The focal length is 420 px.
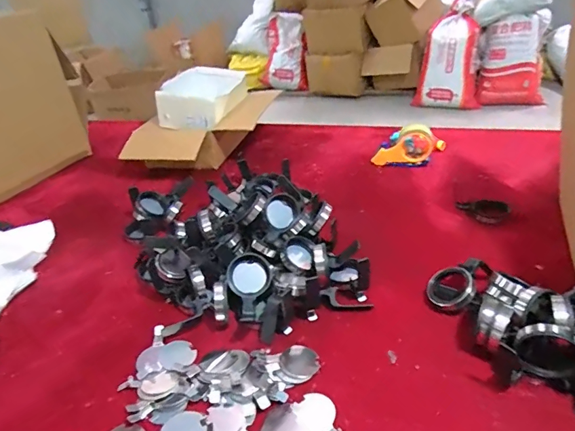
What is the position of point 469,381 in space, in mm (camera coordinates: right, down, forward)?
(240, 219, 556)

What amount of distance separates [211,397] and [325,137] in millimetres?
972

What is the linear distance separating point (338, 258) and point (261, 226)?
0.519ft

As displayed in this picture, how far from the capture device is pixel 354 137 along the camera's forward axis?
1.31 meters

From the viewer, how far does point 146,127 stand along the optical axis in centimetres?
132.7

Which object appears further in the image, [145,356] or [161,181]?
[161,181]

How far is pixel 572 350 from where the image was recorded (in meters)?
0.52

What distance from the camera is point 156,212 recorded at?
1010 mm

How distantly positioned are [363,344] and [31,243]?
807mm

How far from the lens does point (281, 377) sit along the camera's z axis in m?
0.59

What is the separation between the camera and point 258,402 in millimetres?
550

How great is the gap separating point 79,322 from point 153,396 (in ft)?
0.94

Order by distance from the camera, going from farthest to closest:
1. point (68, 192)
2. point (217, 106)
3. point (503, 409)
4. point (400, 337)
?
point (68, 192) → point (217, 106) → point (400, 337) → point (503, 409)

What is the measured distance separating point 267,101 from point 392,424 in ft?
3.40

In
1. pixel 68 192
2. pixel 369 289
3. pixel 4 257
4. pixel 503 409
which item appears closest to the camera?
pixel 503 409

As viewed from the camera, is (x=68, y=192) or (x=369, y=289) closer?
(x=369, y=289)

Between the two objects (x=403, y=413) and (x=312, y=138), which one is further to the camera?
(x=312, y=138)

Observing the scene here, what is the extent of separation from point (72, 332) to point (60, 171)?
0.81 metres

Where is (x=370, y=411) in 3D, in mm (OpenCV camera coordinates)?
(106, 250, 538)

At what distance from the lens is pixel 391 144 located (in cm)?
119.2

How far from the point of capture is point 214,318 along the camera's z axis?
2.296 feet

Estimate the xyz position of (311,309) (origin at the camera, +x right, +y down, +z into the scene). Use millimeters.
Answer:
(39, 154, 691)

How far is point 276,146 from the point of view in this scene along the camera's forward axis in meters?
1.42
